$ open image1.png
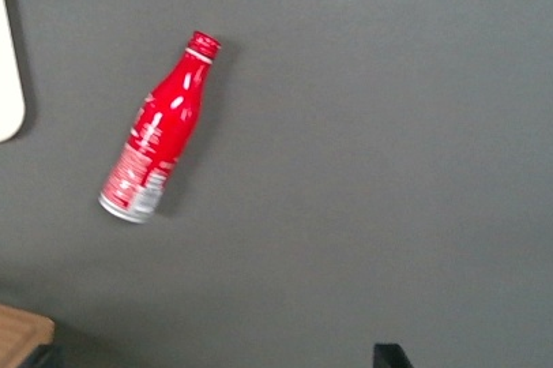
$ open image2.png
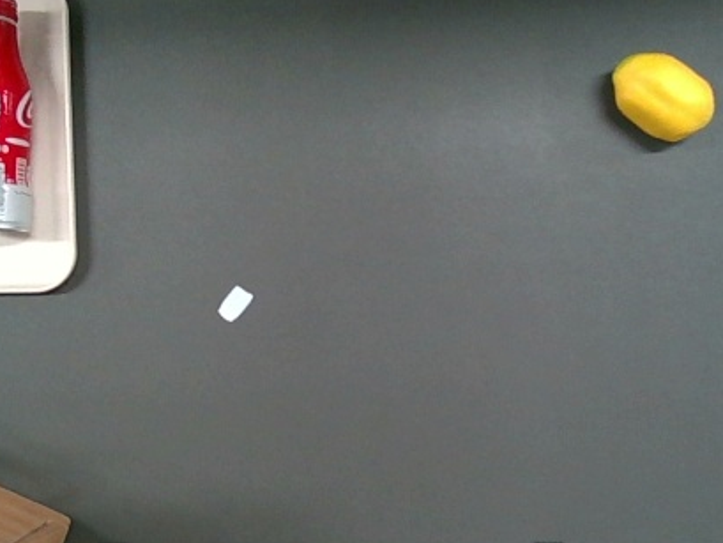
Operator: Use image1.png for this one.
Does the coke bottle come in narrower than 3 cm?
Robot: no
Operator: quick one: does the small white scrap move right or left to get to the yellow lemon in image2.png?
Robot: right
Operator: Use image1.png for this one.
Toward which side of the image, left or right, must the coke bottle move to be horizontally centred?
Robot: right
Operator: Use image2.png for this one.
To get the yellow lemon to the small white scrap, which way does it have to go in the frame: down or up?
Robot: down
